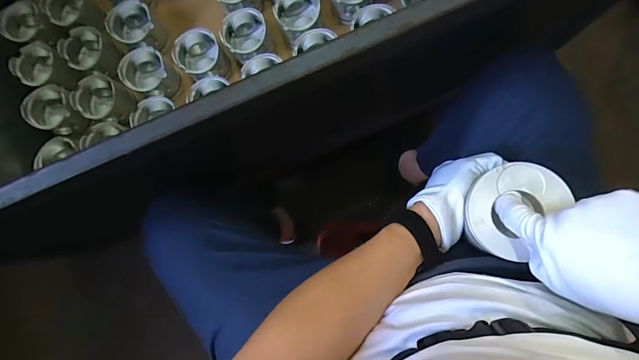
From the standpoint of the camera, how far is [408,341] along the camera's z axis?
0.283 metres

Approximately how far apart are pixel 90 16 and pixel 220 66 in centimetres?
33.3

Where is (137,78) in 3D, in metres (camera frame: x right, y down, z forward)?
(-0.389, -0.217, 0.783)

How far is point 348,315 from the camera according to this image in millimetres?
286

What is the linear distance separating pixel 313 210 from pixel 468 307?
64.5cm

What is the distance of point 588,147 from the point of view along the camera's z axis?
436 millimetres

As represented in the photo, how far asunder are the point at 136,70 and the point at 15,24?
32.2 centimetres

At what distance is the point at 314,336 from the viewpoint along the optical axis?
0.265 meters

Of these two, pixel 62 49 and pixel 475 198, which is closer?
pixel 475 198

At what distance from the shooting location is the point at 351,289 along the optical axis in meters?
0.298

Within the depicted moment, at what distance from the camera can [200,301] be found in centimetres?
44.0

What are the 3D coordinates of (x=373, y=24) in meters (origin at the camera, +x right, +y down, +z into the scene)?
(0.046, -0.132, 0.311)

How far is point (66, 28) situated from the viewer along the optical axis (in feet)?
2.544

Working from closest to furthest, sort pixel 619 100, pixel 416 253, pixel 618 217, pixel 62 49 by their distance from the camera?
pixel 618 217 → pixel 416 253 → pixel 62 49 → pixel 619 100

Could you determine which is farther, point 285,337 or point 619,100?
point 619,100

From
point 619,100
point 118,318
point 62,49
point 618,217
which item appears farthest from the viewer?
point 118,318

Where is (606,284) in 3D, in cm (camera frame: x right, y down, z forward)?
(19.6, 7.1, 24.9)

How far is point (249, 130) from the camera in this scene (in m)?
0.784

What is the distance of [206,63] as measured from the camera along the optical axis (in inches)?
29.30

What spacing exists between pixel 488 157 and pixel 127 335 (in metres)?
1.555

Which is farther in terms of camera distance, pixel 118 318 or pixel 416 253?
pixel 118 318

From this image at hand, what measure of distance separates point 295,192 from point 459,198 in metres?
0.568

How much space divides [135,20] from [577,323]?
3.031ft
